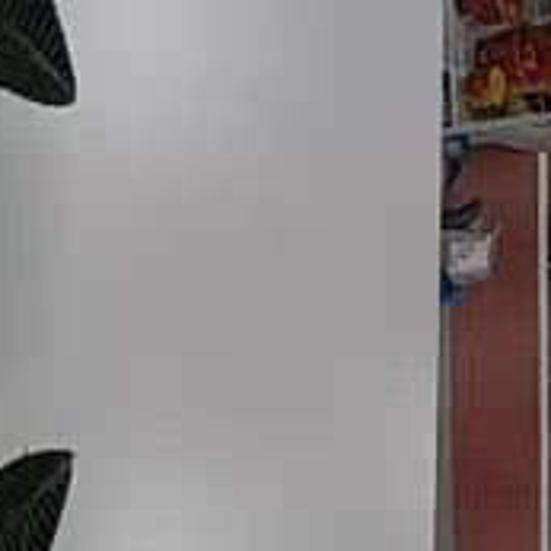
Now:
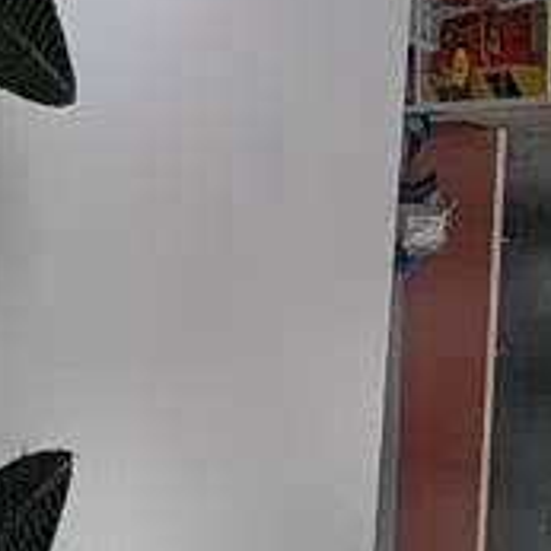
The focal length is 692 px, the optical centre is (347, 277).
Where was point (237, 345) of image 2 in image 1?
[270, 360]
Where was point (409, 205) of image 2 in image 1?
[452, 231]
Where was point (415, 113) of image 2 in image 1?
[453, 134]
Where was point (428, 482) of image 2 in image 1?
[485, 519]
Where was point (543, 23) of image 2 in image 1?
out of view
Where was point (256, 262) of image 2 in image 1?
[287, 268]
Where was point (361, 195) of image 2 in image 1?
[401, 197]
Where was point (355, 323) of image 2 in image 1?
[400, 336]
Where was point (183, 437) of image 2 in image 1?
[212, 465]
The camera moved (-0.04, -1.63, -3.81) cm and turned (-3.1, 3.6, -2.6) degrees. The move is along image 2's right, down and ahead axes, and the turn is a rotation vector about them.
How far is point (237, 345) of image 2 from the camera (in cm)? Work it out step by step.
Same point in image 1: (270, 360)
Lens distortion: small
Without the rotation = (270, 360) rotated by (3.1, -3.6, 2.6) degrees = (223, 318)
Disparity in y = 318 - 345 = -27 px
Pixels from centre = 318 - 277 = 41 px
Depth = (focal length * move down - pixels from centre * move ahead) / disparity = (692 * (-1.63) - 41 * (-3.81)) / (-27) = (-1127.96 - (-156.21)) / (-27) = -971.75 / (-27) = 36.0 cm
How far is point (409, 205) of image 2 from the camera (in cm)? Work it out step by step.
Same point in image 1: (452, 231)
Lens distortion: small
Without the rotation = (452, 231) rotated by (3.1, -3.6, 2.6) degrees = (411, 198)
Disparity in y = 198 - 205 = -7 px, too small to triangulate
Depth by eye ≈ 205.8 cm
